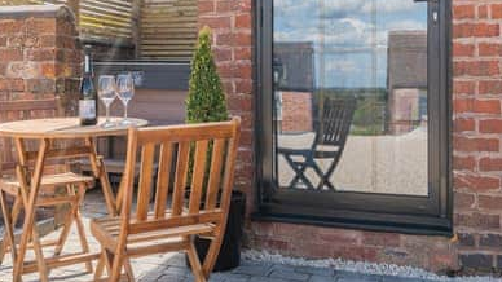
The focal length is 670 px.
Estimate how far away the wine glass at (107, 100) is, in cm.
373.0
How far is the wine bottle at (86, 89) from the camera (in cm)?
355.1
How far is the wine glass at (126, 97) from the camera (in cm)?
382.8
